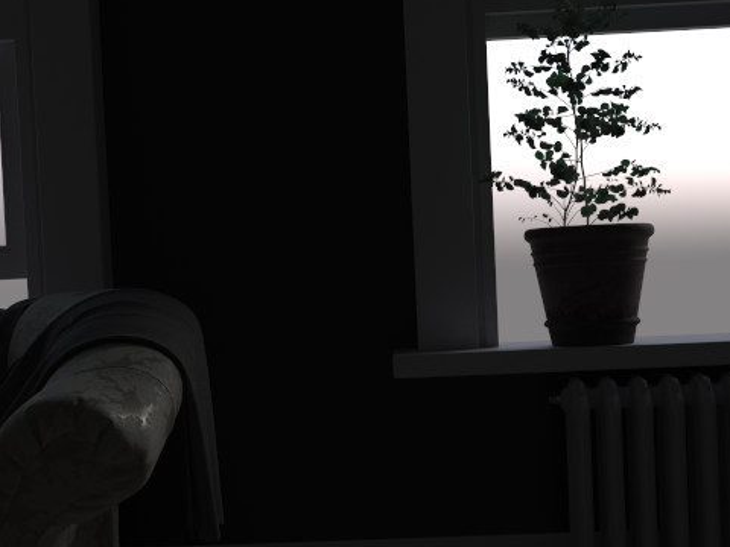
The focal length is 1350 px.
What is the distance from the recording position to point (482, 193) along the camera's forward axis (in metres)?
4.03

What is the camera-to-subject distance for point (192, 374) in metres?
2.87

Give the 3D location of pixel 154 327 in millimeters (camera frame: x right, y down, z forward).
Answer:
(-454, 117, 2896)

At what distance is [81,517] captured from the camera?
8.16 feet

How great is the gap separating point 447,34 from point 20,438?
79.8 inches

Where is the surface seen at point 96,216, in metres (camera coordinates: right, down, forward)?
(-0.80, -0.17, 4.03)

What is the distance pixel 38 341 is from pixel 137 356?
519mm

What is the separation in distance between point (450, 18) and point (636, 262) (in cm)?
90

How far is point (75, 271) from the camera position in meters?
4.03

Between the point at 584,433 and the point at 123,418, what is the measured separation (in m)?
1.64

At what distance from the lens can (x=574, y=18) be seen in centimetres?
374

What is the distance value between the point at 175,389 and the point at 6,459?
392 mm

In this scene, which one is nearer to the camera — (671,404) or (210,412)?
(210,412)

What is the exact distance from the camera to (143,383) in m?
2.65

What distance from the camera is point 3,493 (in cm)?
249

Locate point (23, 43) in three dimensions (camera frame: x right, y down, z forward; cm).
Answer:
(-103, -69, 407)

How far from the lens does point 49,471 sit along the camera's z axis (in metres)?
2.48

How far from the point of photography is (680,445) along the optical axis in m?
3.72

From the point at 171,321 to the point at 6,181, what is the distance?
1366 millimetres
